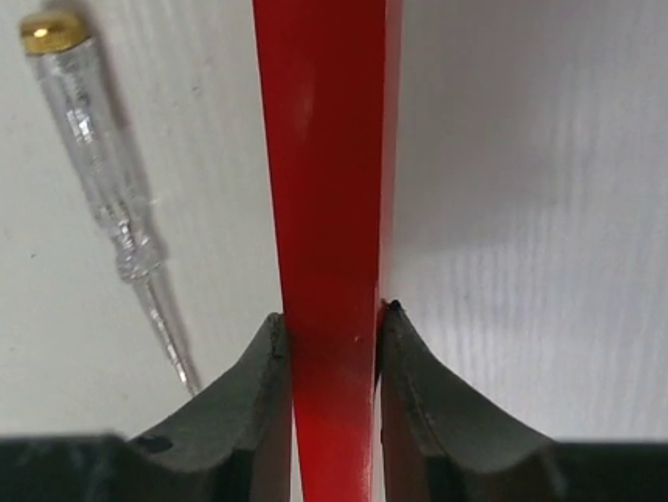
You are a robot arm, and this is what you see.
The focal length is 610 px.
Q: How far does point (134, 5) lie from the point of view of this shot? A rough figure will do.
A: About 13 centimetres from the camera.
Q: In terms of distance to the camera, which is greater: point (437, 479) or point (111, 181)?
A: It's point (111, 181).
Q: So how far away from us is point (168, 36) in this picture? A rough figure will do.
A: About 13 centimetres from the camera.
